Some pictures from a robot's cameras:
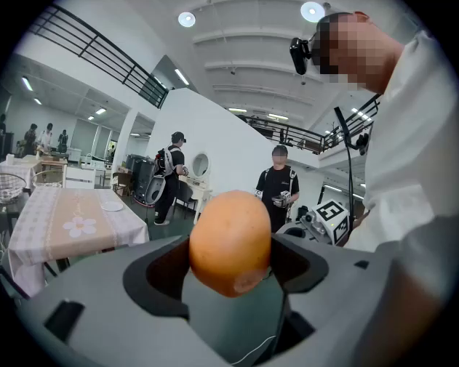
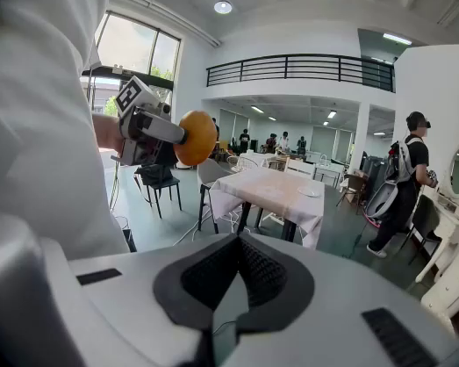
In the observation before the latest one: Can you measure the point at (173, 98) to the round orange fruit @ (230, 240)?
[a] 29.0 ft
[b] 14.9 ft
b
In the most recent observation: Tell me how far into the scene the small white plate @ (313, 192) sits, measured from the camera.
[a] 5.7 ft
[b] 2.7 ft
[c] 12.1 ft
b
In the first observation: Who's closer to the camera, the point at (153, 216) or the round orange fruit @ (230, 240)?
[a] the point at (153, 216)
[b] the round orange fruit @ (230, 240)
b
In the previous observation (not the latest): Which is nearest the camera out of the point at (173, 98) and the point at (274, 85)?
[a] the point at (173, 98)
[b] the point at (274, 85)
a
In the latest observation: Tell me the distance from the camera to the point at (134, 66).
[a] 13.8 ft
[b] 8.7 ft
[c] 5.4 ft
b
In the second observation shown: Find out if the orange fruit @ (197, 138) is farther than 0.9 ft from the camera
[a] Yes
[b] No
b
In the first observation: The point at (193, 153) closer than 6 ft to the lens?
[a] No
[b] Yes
a
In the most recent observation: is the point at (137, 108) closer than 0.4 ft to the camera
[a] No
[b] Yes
a
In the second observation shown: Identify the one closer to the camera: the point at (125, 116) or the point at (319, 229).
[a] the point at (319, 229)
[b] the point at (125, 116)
b
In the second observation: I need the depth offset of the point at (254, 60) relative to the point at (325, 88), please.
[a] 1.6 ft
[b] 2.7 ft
b
